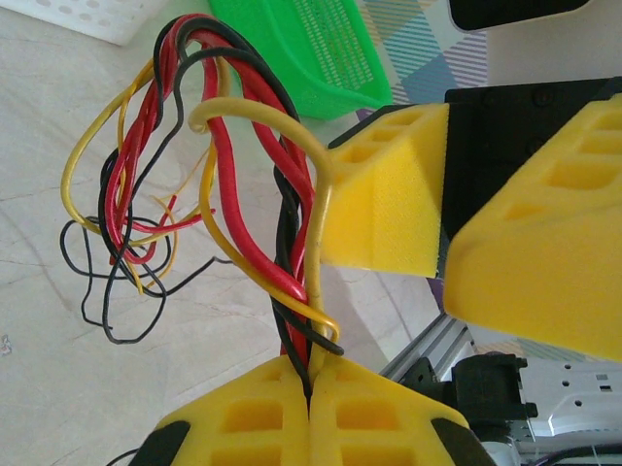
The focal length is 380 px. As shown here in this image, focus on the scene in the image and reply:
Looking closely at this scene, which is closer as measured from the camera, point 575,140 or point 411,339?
point 575,140

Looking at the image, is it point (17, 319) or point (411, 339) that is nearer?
point (17, 319)

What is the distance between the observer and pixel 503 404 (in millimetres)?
368

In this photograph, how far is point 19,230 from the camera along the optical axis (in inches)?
9.45

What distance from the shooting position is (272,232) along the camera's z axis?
41.7cm

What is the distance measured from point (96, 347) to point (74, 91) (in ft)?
0.661

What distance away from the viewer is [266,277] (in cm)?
7.6

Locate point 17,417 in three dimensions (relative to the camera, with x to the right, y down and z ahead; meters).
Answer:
(-0.158, 0.101, 0.207)

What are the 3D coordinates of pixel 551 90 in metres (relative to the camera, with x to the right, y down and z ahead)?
(0.073, -0.043, 0.112)

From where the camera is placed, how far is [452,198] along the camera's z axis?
129mm

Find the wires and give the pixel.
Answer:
(292, 194)

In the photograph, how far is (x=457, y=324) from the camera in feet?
2.289

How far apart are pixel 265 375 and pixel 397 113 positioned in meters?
0.088

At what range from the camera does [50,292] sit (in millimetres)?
240

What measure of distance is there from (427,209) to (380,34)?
0.742 meters

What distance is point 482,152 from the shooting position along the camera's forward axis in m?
0.131

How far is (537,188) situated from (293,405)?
57 millimetres

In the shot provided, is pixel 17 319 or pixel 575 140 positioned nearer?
pixel 575 140
